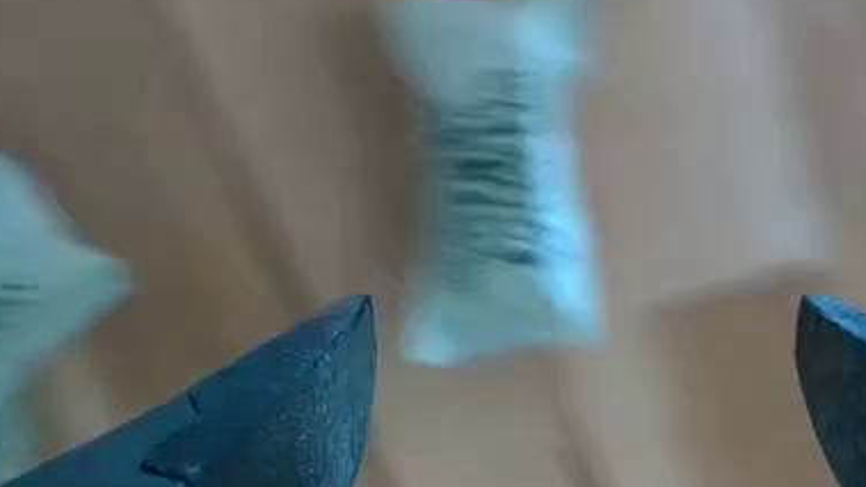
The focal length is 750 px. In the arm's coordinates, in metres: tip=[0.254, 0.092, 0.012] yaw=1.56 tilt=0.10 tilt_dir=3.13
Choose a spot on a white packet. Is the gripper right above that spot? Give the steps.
White packet: pixel (492, 53)
Going straight down, the gripper lands at: (585, 276)
Gap right in the image: about -0.016 m
Gap up in the image: about 0.038 m
Image right, in the arm's axes = (cos(yaw), sin(yaw)) = (cos(1.56), sin(1.56)) = (0.011, 1.000)
Image up, in the arm's axes = (-sin(yaw), cos(yaw)) = (-1.000, 0.011)
Move = gap right * image right + gap up * image up = -0.016 * (0.011, 1.000) + 0.038 * (-1.000, 0.011) = (-0.038, -0.016) m
Goal = tip + move = (0.254, 0.092) + (-0.038, -0.016) = (0.216, 0.076) m
Length of the move = sqrt((-0.038)^2 + (-0.016)^2) = 0.041 m
Lined up (within 0.02 m)? 0.041 >= 0.02, so no
